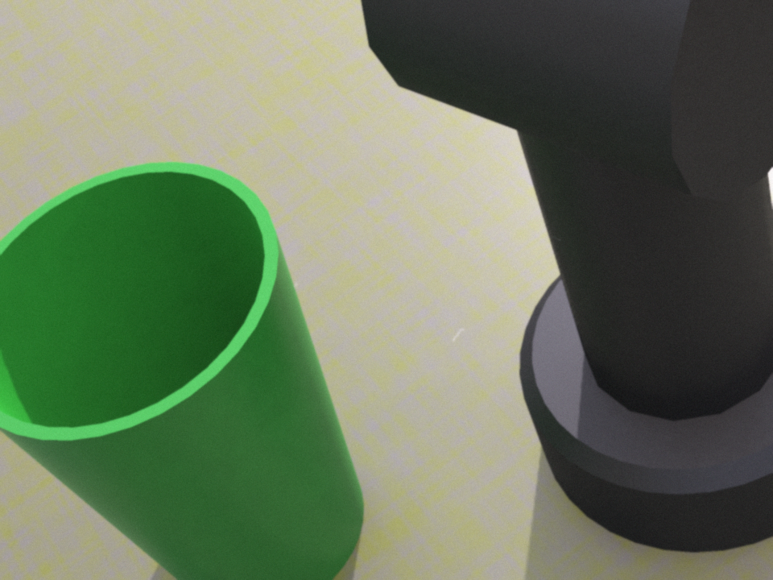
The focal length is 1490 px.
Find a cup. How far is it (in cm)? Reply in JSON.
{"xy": [142, 331], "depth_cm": 37.2}
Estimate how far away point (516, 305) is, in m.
0.418
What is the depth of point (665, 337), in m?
0.315
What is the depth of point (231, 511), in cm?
33.3
